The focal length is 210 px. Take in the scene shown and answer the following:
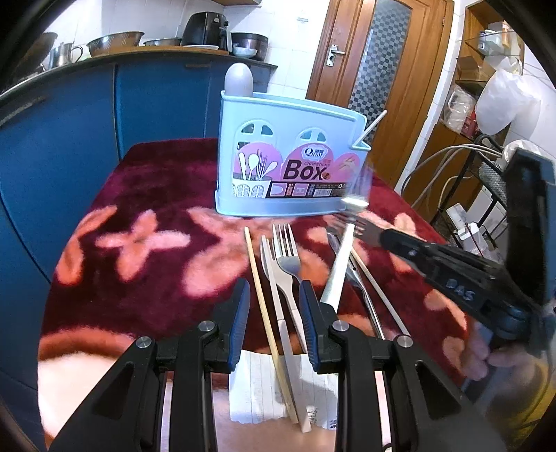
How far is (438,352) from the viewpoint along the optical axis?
144 millimetres

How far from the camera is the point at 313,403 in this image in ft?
0.357

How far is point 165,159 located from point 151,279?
0.868 ft

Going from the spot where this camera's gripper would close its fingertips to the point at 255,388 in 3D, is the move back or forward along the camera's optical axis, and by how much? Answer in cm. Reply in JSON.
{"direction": "back", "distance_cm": 2.0}

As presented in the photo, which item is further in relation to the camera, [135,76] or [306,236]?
[135,76]

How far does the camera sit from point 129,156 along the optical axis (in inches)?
13.24

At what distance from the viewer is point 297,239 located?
0.778 ft

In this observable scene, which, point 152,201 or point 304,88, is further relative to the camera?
point 304,88

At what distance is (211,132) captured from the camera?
0.931 meters

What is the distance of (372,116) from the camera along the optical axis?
1.264 metres

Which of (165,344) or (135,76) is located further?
(135,76)

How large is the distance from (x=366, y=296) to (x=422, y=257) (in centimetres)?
7.1

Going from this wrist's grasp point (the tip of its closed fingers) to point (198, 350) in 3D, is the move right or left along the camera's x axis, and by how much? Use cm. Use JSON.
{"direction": "left", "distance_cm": 2.7}

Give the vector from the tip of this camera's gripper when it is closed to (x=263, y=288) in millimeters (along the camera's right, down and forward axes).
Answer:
(-11, 14, 48)

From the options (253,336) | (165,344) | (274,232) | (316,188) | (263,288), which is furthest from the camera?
(316,188)

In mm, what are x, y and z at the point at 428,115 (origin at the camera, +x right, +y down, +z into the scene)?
(1088, -833, 1074)

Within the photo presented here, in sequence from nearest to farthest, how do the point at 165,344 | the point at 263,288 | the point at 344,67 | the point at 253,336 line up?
the point at 165,344 → the point at 253,336 → the point at 263,288 → the point at 344,67

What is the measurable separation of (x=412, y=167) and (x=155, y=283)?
1684 millimetres

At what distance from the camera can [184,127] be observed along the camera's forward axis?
714mm

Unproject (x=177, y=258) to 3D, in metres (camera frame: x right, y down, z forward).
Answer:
(-0.093, 0.025, 0.183)

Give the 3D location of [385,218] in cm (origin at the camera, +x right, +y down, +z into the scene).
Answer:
(17.9, -2.2, 32.2)

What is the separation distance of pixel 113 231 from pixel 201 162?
204 millimetres

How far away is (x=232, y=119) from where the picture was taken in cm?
18.2

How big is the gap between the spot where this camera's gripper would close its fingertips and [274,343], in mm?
46

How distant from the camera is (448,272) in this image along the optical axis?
0.097 m

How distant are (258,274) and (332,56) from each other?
5.130 ft

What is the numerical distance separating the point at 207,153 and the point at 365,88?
136.6cm
